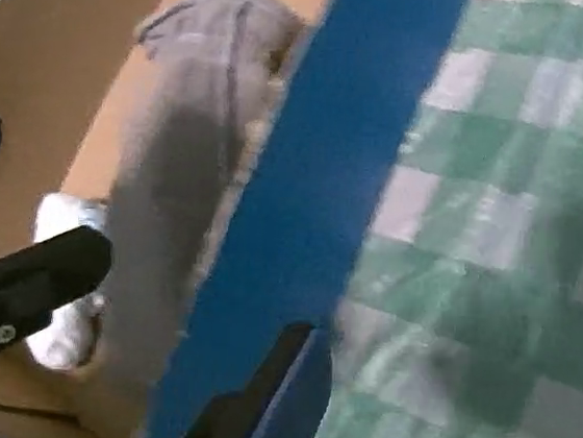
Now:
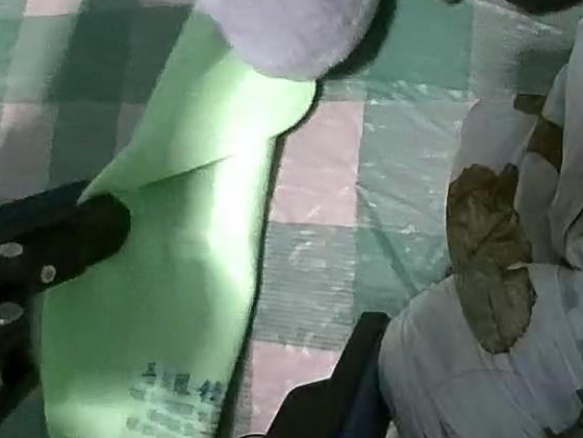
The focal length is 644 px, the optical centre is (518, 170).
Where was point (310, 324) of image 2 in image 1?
out of view
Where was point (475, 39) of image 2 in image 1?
out of view
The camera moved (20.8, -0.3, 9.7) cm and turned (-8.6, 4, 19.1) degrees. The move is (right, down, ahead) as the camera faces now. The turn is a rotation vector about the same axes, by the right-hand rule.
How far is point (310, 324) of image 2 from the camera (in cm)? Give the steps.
Same point in image 1: out of view, so can't triangulate
Depth by eye ≈ 16.8 cm
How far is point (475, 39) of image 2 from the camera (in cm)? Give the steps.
Same point in image 1: out of view, so can't triangulate
Depth by eye ≈ 17.6 cm
